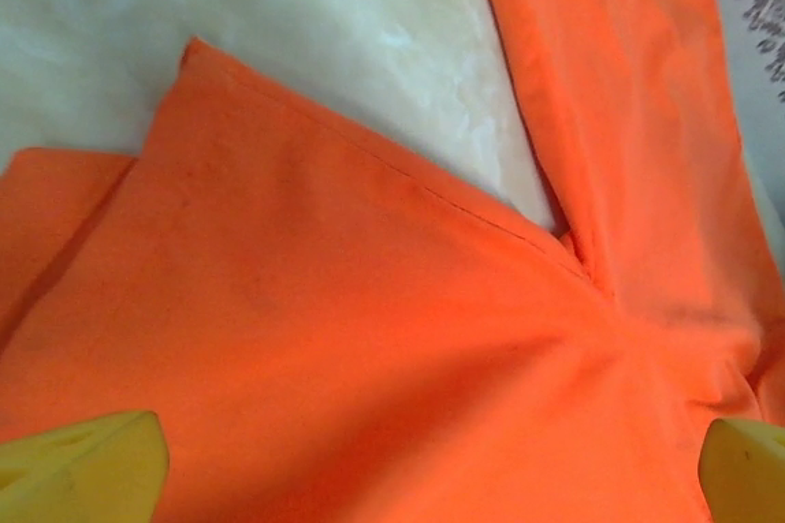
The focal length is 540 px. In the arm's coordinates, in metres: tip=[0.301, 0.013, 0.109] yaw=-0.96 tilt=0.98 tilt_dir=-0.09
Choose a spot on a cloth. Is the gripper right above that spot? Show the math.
Cloth: at (393, 377)
Where the gripper would land: (218, 413)
Error right in the picture: about 0.066 m
Error up in the picture: about 0.011 m
Picture right, in the arm's axes = (cos(yaw), sin(yaw)) = (cos(-0.96), sin(-0.96)) = (0.574, -0.819)
Picture up, in the arm's axes = (-sin(yaw), cos(yaw)) = (0.819, 0.574)
Move = error right * picture right + error up * picture up = 0.066 * (0.574, -0.819) + 0.011 * (0.819, 0.574) = (0.047, -0.048) m
New position = tip + move = (0.301, 0.013) + (0.047, -0.048) = (0.348, -0.035) m
Length of the move = sqrt(0.047^2 + (-0.048)^2) = 0.067 m
Lined up (within 0.02 m)? 0.067 >= 0.02, so no
